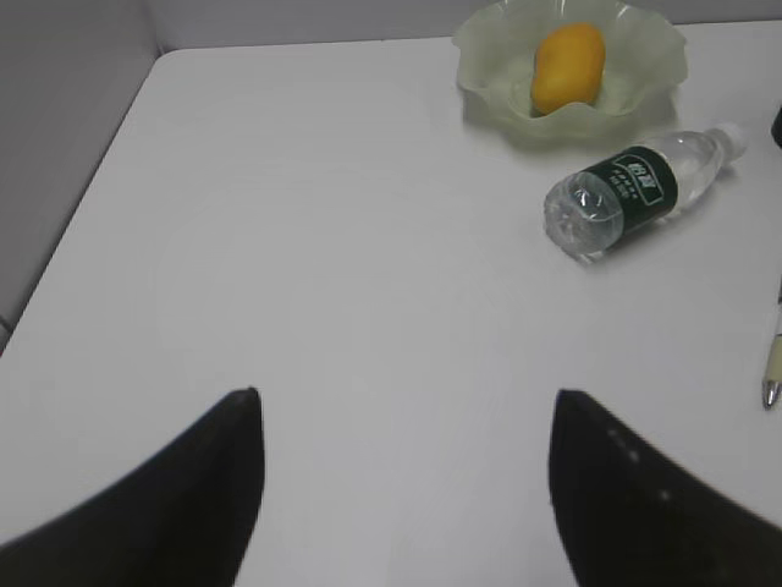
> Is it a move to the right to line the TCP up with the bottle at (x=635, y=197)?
yes
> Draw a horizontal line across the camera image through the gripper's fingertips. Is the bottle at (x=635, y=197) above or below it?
Above.
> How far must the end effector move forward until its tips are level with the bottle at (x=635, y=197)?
Approx. 31.1 centimetres.
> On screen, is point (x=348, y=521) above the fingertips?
No.
